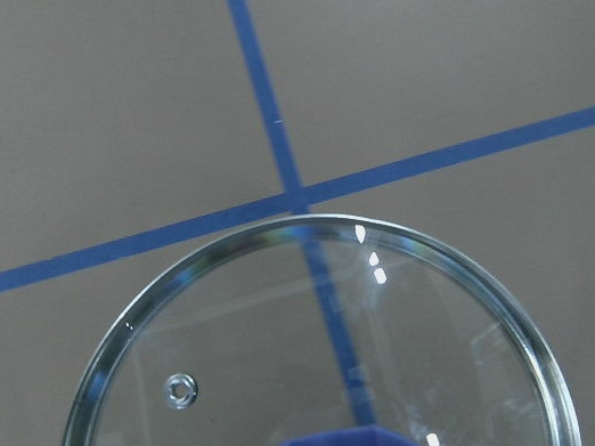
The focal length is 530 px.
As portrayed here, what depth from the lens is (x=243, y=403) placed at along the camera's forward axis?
247 millimetres

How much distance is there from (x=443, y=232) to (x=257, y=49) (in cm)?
14.0

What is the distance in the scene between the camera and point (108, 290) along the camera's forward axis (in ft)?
0.894

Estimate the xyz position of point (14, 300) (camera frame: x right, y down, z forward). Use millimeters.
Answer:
(-145, 40, 272)

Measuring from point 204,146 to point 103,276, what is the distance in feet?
0.279

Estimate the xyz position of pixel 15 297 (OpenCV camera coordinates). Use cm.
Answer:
(-14.4, 3.8, 27.2)

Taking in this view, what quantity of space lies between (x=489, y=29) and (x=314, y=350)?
0.197m

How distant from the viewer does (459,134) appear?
0.925ft

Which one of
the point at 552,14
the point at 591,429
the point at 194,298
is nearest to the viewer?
the point at 194,298

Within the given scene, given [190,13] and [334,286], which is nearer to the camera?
[334,286]

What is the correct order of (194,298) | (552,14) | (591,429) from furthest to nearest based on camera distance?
(552,14) > (591,429) > (194,298)

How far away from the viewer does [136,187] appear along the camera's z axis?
27.8 centimetres

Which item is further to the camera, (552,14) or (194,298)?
(552,14)

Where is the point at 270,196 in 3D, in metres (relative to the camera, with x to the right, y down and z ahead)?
(-0.014, -0.014, 0.278)

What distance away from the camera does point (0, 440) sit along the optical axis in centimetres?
26.5

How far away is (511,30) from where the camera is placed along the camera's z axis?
0.946 ft

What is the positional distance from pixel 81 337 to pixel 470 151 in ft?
0.733

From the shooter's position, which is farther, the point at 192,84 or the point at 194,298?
the point at 192,84

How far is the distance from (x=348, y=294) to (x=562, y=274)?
0.117m

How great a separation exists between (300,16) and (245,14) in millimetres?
30

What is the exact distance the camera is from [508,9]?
29.0cm

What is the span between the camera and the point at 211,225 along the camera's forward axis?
27.6 centimetres

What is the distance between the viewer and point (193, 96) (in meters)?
0.283
